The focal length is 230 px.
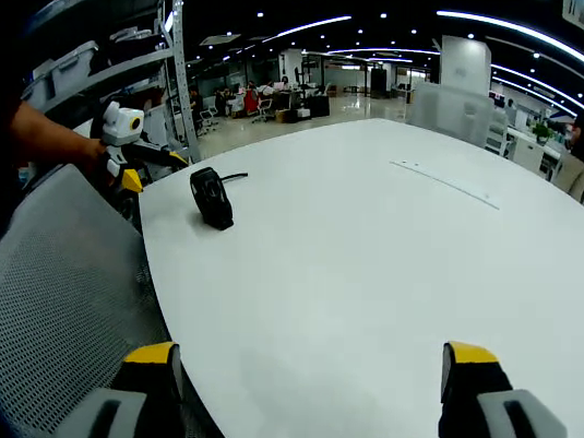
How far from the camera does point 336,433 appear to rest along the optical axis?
0.118 m

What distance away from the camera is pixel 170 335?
206 mm

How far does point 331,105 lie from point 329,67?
159.7 cm

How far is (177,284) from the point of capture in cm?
27.1

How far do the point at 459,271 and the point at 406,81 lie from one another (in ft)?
22.176

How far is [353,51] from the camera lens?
17.576ft

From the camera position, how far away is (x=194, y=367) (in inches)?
6.90

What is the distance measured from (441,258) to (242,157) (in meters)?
0.581

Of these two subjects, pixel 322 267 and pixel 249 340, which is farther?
pixel 322 267

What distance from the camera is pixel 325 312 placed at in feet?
0.721

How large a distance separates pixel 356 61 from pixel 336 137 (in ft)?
21.489

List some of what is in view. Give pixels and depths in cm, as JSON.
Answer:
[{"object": "tape measure", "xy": [212, 198], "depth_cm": 35.2}]

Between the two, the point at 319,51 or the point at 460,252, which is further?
the point at 319,51

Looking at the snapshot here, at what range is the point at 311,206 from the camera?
39.2 centimetres

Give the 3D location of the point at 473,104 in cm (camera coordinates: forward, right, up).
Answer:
(82.3, 92.6, 64.2)

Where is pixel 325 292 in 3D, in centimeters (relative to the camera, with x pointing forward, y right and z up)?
(24.2, 3.7, -8.0)

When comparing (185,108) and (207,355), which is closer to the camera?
(207,355)

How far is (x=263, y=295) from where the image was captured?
0.247 metres
